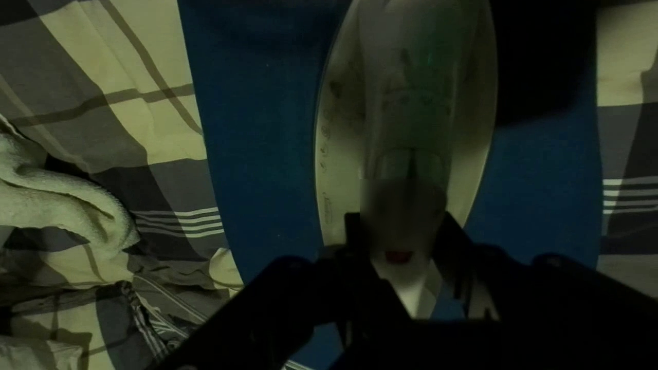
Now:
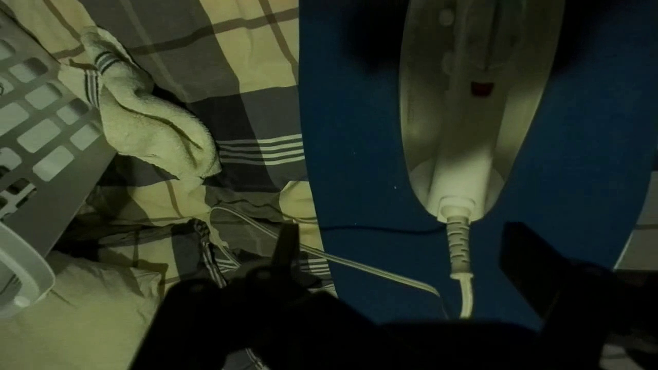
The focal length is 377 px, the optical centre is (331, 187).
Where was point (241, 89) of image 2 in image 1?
[150, 160]
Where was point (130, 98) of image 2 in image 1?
[11, 177]
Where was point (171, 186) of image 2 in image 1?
[90, 250]
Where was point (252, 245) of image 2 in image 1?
[183, 313]
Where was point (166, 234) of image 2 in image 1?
[90, 298]
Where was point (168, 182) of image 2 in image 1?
[86, 245]
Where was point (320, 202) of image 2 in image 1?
[248, 278]
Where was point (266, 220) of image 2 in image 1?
[198, 287]
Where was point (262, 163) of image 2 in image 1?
[183, 235]
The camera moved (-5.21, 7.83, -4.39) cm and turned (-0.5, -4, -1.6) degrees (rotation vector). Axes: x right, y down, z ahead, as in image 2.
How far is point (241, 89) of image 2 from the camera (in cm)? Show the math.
Same point in image 1: (150, 160)
Lens distortion: small
Corrected for the turn = (150, 160) rotated by (0.5, 4, 1.6) degrees = (182, 153)
Disparity in y = 153 - 89 = 64 px
Pixels from centre = 153 - 187 = -34 px
Depth = (focal length * move down - pixels from centre * move ahead) / disparity = (377 * 7.83 - (-34) * (-4.39)) / 64 = (2951.91 - 149.26) / 64 = 2802.65 / 64 = 43.8 cm
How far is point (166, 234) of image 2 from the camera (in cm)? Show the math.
Same point in image 1: (90, 298)
Lens distortion: small
Corrected for the turn = (90, 298) rotated by (0.5, 4, 1.6) degrees = (123, 284)
Disparity in y = 284 - 234 = 50 px
Pixels from centre = 284 - 187 = 97 px
Depth = (focal length * move down - pixels from centre * move ahead) / disparity = (377 * 7.83 - 97 * (-4.39)) / 50 = (2951.91 - (-425.83)) / 50 = 3377.74 / 50 = 67.6 cm
